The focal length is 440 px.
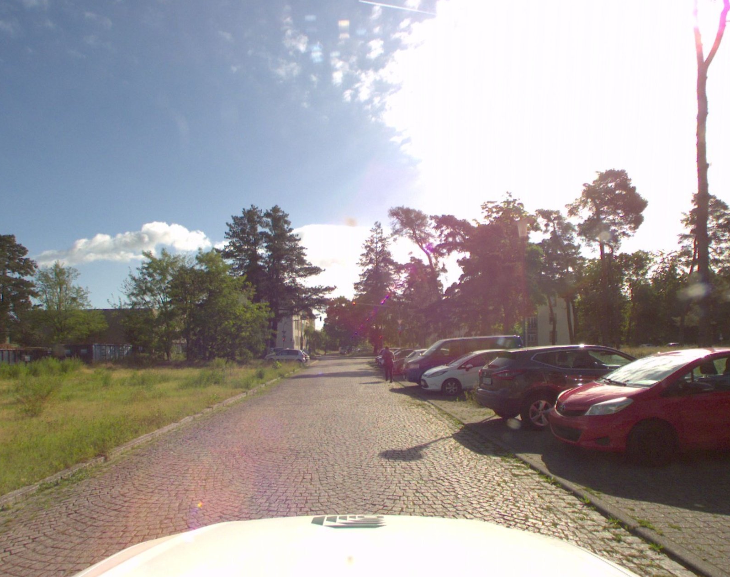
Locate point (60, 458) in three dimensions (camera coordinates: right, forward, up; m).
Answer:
(-4.18, 5.60, -2.28)

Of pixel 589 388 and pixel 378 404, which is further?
pixel 378 404

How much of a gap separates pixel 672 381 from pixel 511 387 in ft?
9.19

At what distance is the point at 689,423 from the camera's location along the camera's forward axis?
19.0 feet

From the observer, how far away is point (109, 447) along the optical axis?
6301 millimetres

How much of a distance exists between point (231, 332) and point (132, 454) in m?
30.8

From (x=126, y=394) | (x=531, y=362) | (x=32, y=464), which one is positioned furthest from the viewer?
(x=126, y=394)

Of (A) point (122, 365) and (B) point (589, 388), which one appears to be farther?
(A) point (122, 365)

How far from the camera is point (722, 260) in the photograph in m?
61.0

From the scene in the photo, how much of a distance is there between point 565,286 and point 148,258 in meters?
60.4

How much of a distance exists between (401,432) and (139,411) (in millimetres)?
6435

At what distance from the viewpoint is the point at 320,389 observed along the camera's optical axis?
53.6ft

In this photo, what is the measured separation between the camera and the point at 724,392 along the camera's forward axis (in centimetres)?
587

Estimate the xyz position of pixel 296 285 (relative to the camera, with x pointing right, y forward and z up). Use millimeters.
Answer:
(-9766, 61958, 214)

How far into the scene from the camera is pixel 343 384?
1829cm

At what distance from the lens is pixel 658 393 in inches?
231

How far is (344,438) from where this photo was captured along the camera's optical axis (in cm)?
732

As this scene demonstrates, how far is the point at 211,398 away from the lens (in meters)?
12.4

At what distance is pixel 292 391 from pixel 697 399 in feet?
40.7

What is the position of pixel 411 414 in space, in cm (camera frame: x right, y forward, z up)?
(105, 1007, -289)

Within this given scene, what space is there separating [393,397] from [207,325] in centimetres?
2584

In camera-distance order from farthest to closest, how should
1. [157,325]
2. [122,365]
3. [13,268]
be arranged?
[13,268], [157,325], [122,365]
